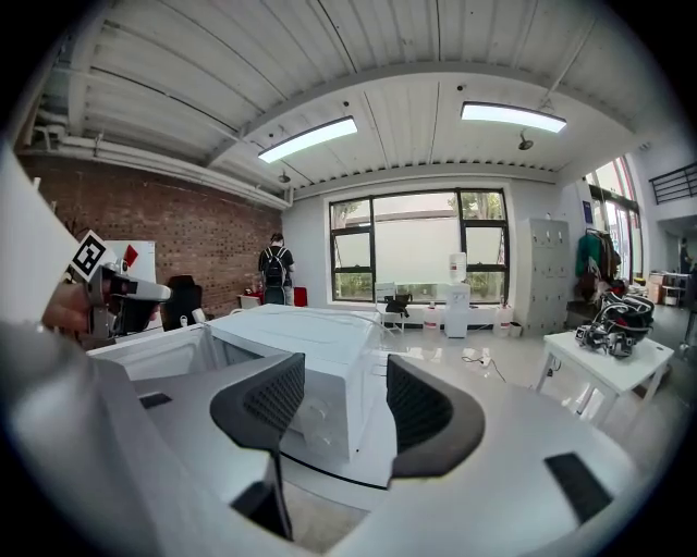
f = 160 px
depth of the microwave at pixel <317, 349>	0.26 m
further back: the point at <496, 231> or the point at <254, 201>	the point at <254, 201>
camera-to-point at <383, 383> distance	0.49 m
